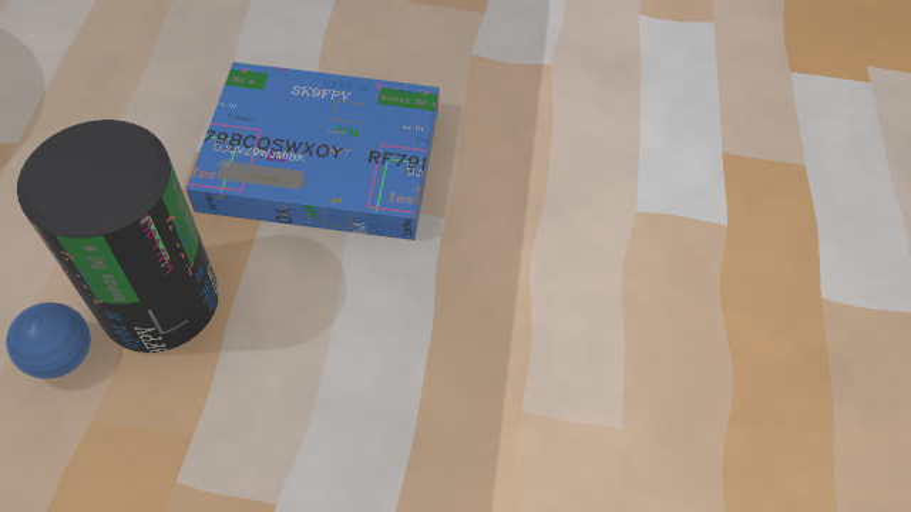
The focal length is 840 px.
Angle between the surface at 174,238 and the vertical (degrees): 0
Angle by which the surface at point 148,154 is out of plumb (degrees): 89
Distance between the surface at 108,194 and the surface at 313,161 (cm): 15.5
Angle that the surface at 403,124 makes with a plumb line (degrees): 90
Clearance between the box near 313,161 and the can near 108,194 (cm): 3.0
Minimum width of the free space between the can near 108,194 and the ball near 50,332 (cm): 0.5
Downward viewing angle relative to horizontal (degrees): 58
